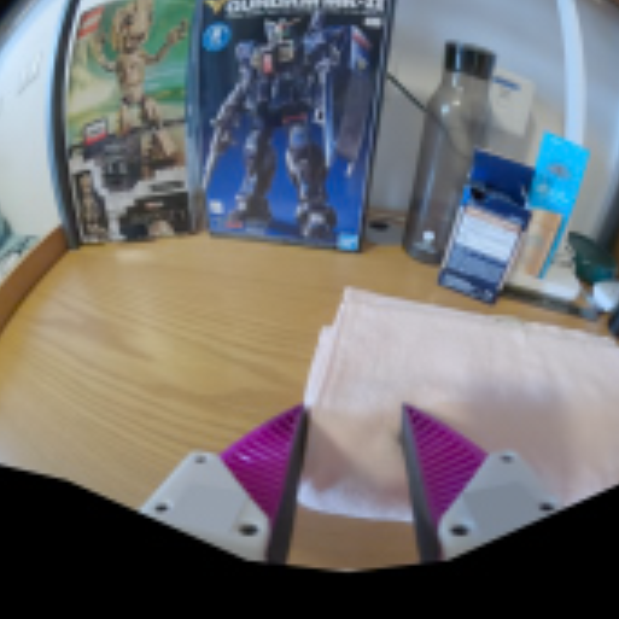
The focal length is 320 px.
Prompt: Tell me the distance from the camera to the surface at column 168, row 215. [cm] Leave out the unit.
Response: 36.5

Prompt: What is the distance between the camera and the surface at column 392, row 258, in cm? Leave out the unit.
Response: 35.6

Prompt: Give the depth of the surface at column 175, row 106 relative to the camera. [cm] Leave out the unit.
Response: 28.4

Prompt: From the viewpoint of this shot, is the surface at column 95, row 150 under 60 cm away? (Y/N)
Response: Y

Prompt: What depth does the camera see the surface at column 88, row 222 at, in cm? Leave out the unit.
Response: 35.2

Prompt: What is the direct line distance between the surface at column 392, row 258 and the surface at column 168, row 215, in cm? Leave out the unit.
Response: 28.6

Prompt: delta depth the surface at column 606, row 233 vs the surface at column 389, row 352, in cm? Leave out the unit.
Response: 13.3

